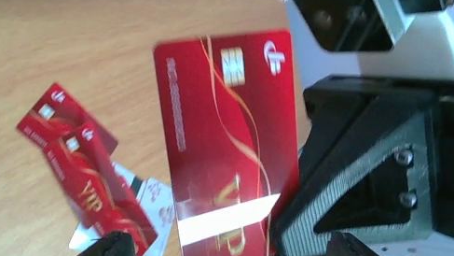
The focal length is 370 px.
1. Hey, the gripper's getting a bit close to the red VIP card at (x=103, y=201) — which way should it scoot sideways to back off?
right
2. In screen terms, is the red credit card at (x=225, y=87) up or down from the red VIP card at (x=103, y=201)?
up
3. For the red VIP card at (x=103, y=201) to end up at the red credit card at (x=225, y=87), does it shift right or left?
right
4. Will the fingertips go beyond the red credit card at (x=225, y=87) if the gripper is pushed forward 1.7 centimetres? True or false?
false
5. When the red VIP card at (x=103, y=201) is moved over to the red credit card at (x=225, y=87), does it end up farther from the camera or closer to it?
closer
